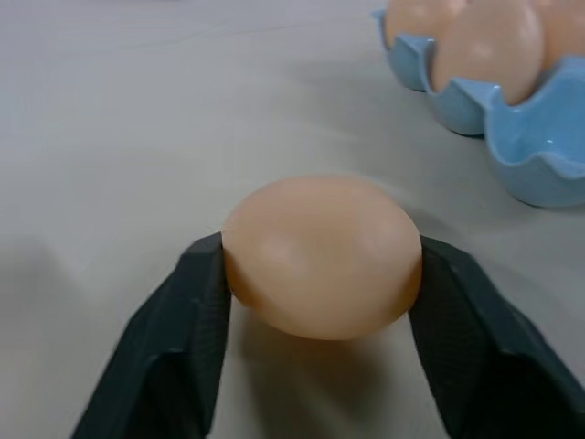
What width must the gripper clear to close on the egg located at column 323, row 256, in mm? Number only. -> 46
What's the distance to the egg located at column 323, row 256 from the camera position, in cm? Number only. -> 7.9
